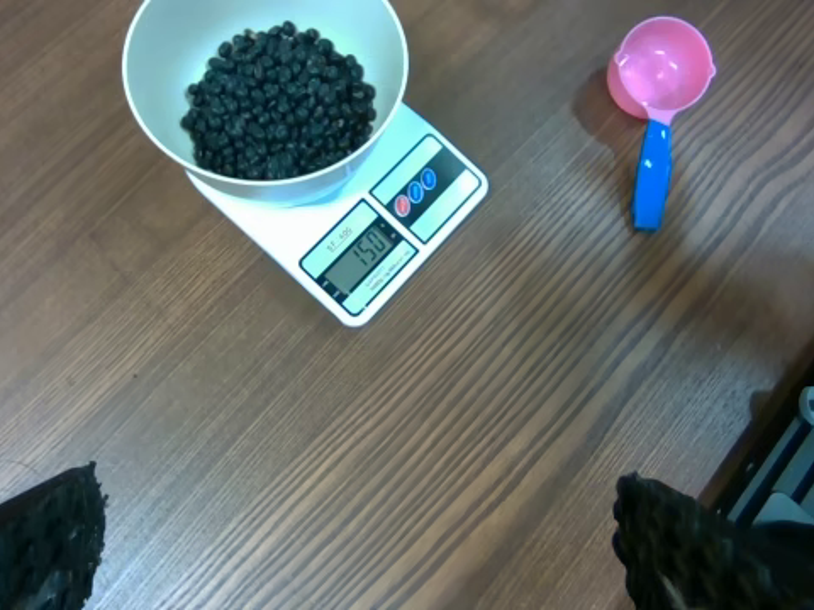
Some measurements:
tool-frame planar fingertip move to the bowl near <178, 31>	124 millimeters to the left, 76 millimeters up
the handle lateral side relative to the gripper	Right
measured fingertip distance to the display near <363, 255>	297 millimeters
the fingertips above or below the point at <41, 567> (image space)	Above
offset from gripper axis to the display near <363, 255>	6 millimeters to the left, 65 millimeters down
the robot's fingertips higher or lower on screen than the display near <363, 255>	Lower
